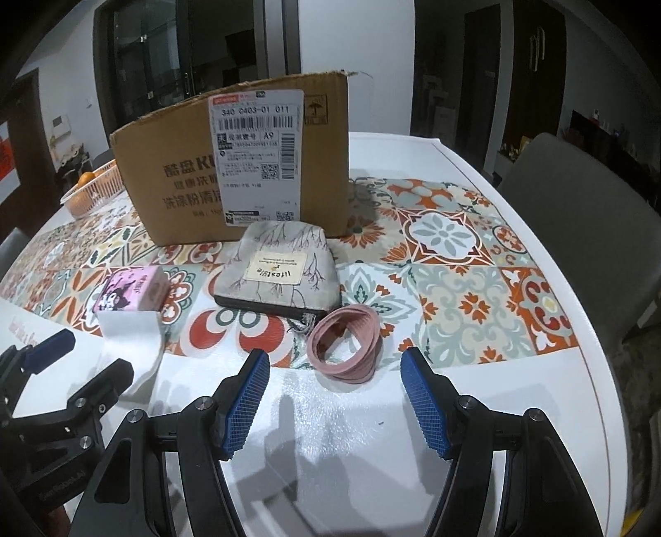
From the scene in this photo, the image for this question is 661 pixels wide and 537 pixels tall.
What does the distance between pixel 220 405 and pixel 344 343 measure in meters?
0.10

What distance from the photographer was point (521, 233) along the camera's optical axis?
0.25 m

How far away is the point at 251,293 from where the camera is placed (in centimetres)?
18.3

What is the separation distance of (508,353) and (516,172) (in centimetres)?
39.5

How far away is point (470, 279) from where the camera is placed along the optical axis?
0.655ft

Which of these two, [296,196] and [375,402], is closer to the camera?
[375,402]

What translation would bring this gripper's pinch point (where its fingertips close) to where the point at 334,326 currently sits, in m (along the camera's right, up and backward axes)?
(-0.001, 0.010, -0.032)

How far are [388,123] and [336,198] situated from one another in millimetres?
1304

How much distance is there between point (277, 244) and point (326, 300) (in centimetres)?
7.0

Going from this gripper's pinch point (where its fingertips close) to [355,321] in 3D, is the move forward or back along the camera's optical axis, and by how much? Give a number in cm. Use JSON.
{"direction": "forward", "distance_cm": 3.4}

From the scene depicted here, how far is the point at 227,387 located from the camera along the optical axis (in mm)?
83

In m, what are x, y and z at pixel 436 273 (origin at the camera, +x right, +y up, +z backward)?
(0.088, 0.009, -0.206)

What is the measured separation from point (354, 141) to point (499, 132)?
89.07 inches

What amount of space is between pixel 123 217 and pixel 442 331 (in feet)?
1.67

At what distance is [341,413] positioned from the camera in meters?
0.13

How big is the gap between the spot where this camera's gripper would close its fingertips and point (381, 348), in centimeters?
4.3

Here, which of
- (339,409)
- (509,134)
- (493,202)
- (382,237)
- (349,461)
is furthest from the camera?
(509,134)

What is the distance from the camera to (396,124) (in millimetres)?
1180

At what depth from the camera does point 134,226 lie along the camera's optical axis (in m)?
0.30

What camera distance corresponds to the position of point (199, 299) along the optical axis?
194 millimetres

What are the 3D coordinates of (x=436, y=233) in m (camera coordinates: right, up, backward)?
(0.107, 0.054, -0.247)

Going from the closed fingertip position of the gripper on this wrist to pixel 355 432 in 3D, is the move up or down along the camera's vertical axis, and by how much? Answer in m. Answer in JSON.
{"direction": "down", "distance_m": 0.045}

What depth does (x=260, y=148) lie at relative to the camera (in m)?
0.17

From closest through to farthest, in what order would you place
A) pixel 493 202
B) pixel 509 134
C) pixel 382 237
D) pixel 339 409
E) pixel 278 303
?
1. pixel 339 409
2. pixel 278 303
3. pixel 382 237
4. pixel 493 202
5. pixel 509 134

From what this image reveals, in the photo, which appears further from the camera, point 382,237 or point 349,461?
point 382,237

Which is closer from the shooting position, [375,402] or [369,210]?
[375,402]

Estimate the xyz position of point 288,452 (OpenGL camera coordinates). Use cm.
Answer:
(-2.5, -9.1, -11.6)
